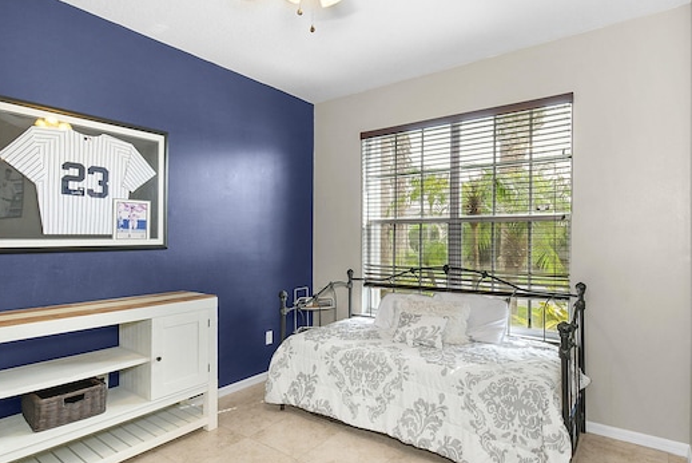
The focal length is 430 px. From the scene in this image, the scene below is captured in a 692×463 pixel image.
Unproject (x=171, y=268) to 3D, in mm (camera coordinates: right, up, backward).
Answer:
(-1285, -269, -3186)

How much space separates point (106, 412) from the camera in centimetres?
248

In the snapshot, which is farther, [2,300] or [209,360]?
[209,360]

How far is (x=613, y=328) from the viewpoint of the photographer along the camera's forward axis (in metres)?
2.82

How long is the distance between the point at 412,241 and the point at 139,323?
2235mm

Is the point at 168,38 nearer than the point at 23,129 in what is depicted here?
No

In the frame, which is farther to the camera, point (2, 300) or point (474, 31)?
point (474, 31)

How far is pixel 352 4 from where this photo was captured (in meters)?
2.55

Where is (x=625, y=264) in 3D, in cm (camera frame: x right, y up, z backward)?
(181, -21, -278)

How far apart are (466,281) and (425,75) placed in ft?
5.87

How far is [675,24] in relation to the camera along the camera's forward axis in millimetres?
2593

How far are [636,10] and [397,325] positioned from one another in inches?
101

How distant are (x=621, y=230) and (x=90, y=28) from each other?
12.0 ft

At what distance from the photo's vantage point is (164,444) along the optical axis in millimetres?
2727

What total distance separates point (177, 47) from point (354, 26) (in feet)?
4.47

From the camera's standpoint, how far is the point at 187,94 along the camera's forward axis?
3.28m

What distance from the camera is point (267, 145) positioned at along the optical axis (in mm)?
3941

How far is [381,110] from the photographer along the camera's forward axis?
13.0 ft

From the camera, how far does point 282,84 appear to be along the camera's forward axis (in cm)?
393

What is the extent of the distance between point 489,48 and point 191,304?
2.80 m

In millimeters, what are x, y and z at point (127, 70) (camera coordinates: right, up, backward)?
(-1492, 1102, -2911)
